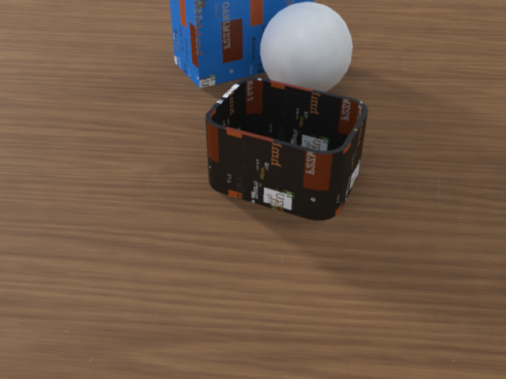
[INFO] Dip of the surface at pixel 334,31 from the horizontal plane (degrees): 49 deg
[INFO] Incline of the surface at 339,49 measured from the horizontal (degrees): 70 deg
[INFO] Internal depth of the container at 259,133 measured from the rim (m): 0.043 m
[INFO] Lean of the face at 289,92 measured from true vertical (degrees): 0 deg
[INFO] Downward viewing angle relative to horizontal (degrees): 38 deg
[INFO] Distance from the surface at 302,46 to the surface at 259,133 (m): 0.067 m
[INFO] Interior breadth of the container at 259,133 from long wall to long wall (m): 0.057 m
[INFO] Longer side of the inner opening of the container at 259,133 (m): 0.077 m
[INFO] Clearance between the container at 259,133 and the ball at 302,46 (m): 0.042 m
